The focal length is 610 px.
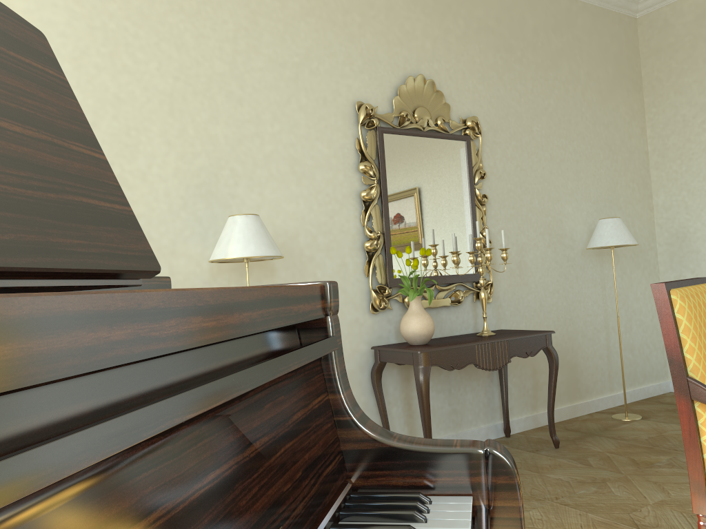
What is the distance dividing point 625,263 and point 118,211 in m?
5.50

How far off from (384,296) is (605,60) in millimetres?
3243

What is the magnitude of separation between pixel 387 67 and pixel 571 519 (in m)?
2.91

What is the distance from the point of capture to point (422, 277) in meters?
4.06

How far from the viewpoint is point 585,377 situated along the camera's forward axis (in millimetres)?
4979

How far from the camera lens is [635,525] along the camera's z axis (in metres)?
2.73

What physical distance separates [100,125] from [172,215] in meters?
0.57

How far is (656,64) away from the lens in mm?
5600

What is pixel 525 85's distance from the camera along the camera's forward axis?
4.83 metres

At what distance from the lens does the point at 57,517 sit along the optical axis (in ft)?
1.11

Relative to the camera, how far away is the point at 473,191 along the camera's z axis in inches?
172

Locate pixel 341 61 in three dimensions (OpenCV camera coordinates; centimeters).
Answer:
(-7, -130, 390)

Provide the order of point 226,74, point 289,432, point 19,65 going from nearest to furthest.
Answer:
point 19,65
point 289,432
point 226,74

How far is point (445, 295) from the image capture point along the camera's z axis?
13.8 feet

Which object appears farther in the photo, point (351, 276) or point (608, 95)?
point (608, 95)

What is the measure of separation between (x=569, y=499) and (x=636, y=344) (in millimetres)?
2733

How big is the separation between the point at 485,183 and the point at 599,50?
1961mm

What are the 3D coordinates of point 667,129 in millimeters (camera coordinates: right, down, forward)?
(2849, -1220, 5535)

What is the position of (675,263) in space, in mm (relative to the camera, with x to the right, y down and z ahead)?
(2911, -9, 5522)

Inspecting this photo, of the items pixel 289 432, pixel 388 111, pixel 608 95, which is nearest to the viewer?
pixel 289 432

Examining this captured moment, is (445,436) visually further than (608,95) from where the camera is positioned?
No

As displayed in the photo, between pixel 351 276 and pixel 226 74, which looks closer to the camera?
pixel 226 74

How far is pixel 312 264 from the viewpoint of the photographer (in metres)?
3.68
